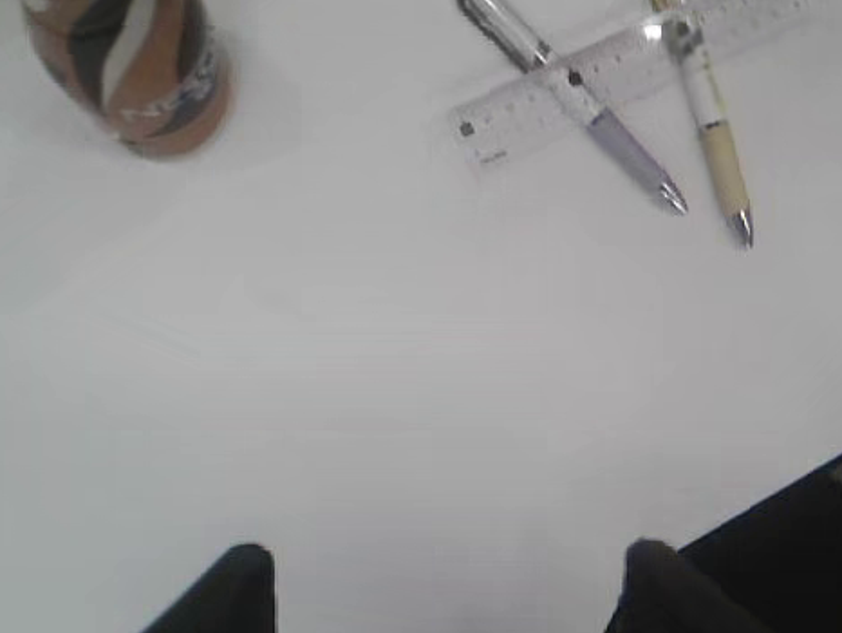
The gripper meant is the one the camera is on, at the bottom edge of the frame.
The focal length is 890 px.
left-right and up-down from the gripper axis to the ruler at pixel (486, 127) ... right by 2 cm / up by 3 cm
the ruler at pixel (486, 127) observed depth ... 37 cm
